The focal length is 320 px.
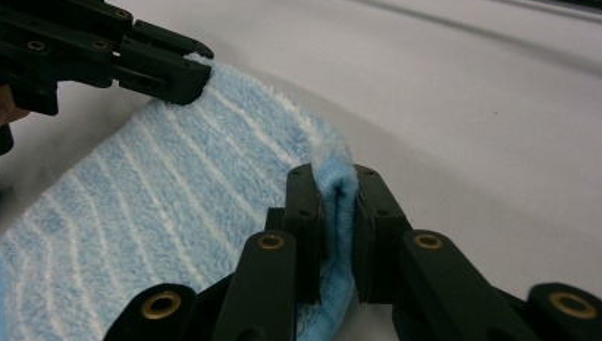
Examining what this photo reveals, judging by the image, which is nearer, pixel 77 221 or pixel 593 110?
pixel 593 110

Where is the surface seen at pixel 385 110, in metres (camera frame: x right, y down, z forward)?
(0.036, -0.025, 0.136)

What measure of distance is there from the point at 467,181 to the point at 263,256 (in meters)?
0.08

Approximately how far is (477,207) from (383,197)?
0.05 metres

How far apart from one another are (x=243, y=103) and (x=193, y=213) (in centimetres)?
5.6

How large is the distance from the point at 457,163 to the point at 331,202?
57 mm

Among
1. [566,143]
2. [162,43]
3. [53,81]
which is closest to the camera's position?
[566,143]

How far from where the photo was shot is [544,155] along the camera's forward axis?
0.346 ft

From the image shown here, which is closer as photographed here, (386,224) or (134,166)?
(386,224)

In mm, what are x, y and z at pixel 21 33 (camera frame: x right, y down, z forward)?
(-110, -54, 126)

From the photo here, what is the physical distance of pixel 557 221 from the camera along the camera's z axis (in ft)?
0.32

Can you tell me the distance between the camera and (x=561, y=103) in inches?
4.35

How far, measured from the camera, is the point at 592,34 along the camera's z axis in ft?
0.38

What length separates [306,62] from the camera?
0.546 feet

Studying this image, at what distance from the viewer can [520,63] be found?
122mm

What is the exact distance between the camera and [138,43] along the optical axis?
0.15 meters

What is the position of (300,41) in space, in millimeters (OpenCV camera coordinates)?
(0, -71, 175)

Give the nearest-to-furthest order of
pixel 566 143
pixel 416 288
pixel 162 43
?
pixel 416 288 < pixel 566 143 < pixel 162 43

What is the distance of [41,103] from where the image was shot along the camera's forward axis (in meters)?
0.16

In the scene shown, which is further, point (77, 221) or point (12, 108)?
point (12, 108)

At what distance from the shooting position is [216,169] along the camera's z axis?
12.5cm

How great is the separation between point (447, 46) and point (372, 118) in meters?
0.05

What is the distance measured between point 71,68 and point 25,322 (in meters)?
0.10
